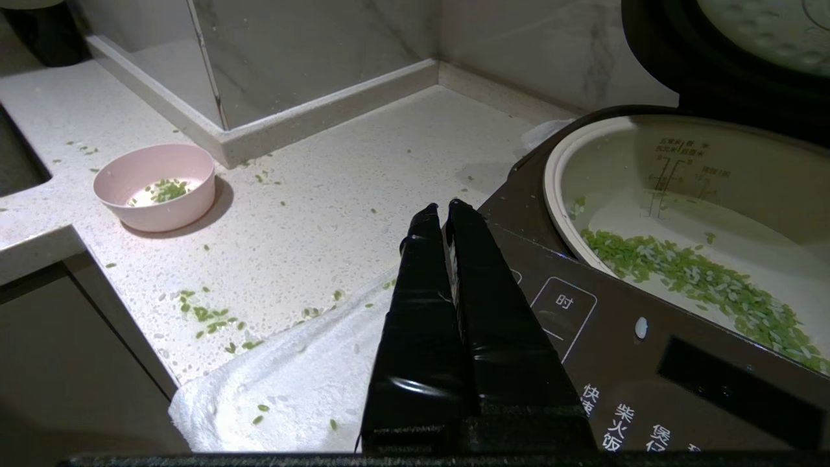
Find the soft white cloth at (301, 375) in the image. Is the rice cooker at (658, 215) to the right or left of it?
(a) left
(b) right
(b)

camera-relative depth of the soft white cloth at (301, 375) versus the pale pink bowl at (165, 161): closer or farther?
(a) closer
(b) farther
(a)

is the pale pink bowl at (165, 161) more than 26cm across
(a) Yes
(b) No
(b)

